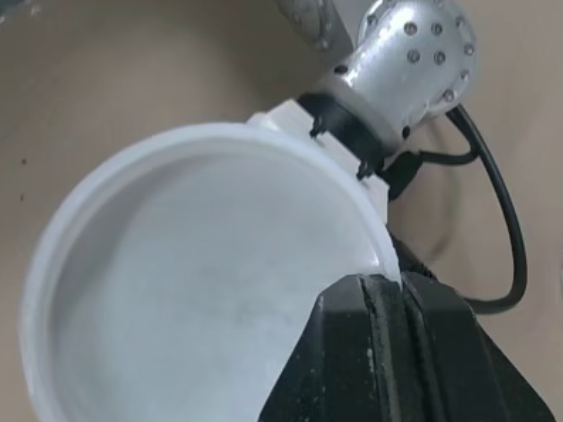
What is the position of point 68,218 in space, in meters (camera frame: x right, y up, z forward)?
(-0.034, -0.001, 0.092)

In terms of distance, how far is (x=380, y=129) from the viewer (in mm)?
221

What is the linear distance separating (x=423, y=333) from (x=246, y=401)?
0.150 feet

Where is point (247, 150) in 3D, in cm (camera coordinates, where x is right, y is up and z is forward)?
(-0.6, 1.0, 9.9)

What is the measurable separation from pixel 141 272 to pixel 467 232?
0.745ft

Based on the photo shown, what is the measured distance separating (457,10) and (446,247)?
0.12m

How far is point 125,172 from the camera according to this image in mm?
95

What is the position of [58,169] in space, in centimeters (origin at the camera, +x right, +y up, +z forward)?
(-9.1, 1.7, 23.8)

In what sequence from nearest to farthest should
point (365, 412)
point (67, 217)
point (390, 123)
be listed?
point (365, 412) < point (67, 217) < point (390, 123)

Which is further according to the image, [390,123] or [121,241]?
[390,123]

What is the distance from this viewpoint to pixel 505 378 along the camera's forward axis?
2.51 inches

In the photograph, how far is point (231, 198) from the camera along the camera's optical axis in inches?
4.06

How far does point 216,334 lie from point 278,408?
0.04 meters

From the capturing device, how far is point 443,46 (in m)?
0.23

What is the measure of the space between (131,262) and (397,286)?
1.90 inches

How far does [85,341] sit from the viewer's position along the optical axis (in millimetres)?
97

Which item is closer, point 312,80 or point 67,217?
point 67,217

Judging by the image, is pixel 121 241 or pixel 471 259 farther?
pixel 471 259

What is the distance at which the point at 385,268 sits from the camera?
0.321 ft

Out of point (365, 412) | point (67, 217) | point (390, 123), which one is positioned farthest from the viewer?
point (390, 123)

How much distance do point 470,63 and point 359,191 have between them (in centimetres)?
16.1

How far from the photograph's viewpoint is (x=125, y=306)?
101 mm

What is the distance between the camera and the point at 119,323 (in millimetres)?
101
